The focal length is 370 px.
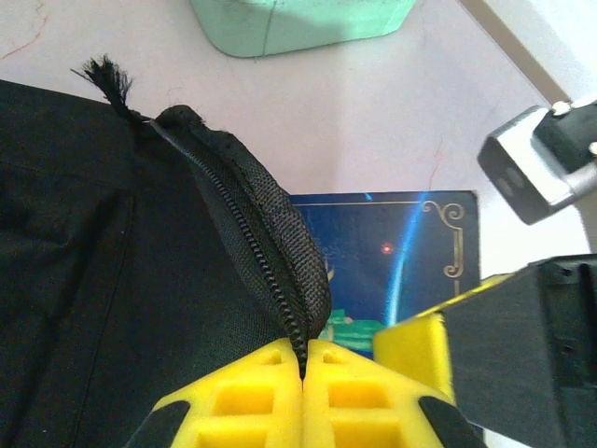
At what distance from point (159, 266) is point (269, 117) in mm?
187

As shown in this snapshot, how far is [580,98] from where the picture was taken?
1.734ft

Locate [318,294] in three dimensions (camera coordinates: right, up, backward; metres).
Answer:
(0.005, -0.019, -0.096)

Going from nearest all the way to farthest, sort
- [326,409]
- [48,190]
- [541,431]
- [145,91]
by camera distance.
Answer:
[326,409]
[541,431]
[48,190]
[145,91]

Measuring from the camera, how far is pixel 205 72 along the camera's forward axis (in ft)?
1.21

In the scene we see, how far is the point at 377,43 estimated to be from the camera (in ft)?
1.45

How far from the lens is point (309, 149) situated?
0.37 metres

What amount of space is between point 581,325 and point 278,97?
32.8cm

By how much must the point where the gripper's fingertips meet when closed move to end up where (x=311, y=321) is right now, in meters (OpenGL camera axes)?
(0.001, 0.009, 0.000)

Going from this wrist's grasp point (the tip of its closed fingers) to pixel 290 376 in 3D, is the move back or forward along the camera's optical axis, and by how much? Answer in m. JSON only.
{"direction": "back", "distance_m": 0.022}

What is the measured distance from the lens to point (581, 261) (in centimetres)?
12.4

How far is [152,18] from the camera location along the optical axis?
0.37 metres

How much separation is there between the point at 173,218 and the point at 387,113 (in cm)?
26.5

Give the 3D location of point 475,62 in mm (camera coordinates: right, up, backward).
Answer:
(232, 211, -479)

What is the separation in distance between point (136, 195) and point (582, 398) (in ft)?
0.96

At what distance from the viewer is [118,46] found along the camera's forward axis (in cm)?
35.1

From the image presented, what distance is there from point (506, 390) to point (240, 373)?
0.10 metres

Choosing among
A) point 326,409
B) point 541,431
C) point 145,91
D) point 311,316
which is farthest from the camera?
point 145,91

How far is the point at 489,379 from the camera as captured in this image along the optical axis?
0.411 feet

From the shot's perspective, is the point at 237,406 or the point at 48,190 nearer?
the point at 237,406

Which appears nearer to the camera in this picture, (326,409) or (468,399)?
(326,409)

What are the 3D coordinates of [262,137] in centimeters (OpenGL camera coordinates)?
(-3.6, 8.3, -36.3)

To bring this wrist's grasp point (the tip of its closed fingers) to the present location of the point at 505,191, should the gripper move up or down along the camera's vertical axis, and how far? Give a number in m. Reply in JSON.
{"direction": "up", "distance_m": 0.049}

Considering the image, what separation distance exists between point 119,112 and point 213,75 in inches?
4.06

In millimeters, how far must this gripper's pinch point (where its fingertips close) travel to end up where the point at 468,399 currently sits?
72

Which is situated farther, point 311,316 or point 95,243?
point 95,243

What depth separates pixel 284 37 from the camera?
0.37m
